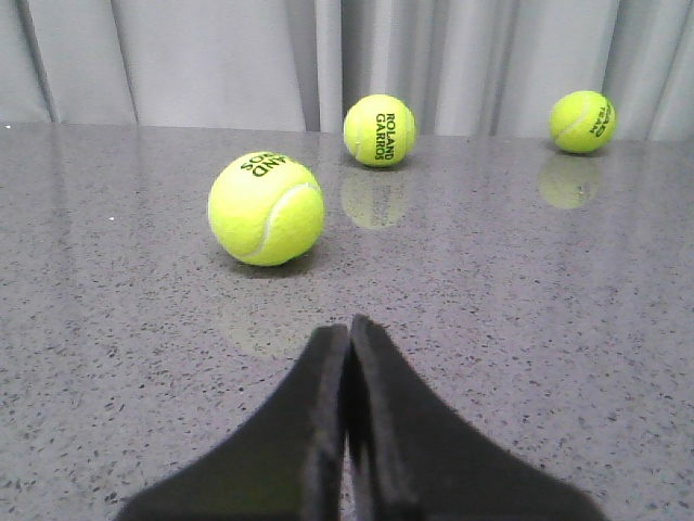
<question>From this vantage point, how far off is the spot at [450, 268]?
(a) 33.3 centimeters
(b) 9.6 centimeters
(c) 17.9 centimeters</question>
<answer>(a) 33.3 centimeters</answer>
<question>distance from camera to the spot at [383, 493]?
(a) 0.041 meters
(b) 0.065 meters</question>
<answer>(b) 0.065 meters</answer>
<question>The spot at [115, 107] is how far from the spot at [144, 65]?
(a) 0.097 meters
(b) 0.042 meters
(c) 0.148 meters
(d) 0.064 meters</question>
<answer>(d) 0.064 meters</answer>
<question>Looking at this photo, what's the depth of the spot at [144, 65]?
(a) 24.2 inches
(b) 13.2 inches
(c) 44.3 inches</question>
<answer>(a) 24.2 inches</answer>
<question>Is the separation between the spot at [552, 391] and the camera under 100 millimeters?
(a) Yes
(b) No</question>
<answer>(b) No</answer>
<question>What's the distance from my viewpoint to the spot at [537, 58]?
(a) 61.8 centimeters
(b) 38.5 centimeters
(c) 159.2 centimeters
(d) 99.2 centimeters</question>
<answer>(a) 61.8 centimeters</answer>
